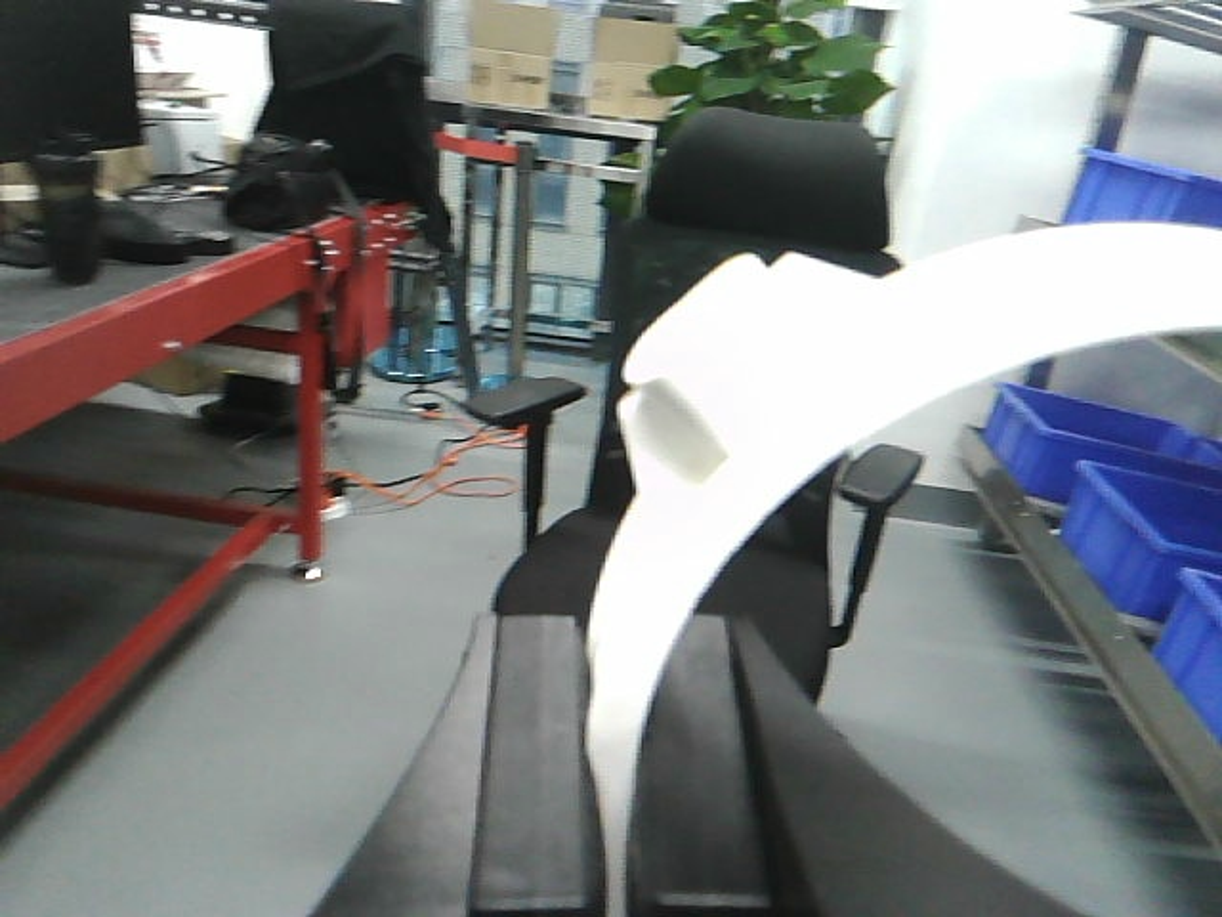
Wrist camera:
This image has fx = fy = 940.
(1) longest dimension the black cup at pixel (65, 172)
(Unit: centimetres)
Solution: 20.5
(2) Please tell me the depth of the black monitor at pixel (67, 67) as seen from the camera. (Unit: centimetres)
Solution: 156.7
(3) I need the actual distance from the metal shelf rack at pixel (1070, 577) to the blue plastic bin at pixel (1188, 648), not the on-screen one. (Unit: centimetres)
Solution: 32.7
